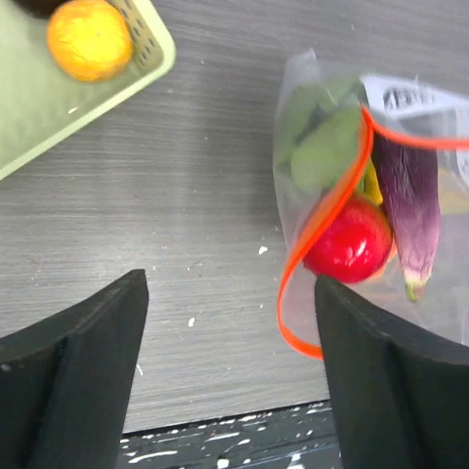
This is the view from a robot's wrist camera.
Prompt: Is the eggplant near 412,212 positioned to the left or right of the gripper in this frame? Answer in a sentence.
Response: The lateral correction needed for the eggplant near 412,212 is to the right.

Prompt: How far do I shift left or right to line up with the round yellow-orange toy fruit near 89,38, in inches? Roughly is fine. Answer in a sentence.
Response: For the fingers to line up with the round yellow-orange toy fruit near 89,38, the hand should shift 4 in left.

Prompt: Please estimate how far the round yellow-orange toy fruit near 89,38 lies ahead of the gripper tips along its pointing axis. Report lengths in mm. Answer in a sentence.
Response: The approach-axis offset between the TCP and the round yellow-orange toy fruit near 89,38 is 204 mm.

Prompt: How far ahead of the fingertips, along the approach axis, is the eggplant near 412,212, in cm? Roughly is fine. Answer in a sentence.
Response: Ignoring sideways offset, the eggplant near 412,212 is ahead of the fingertips along the gripper's pointing direction by 8 cm.

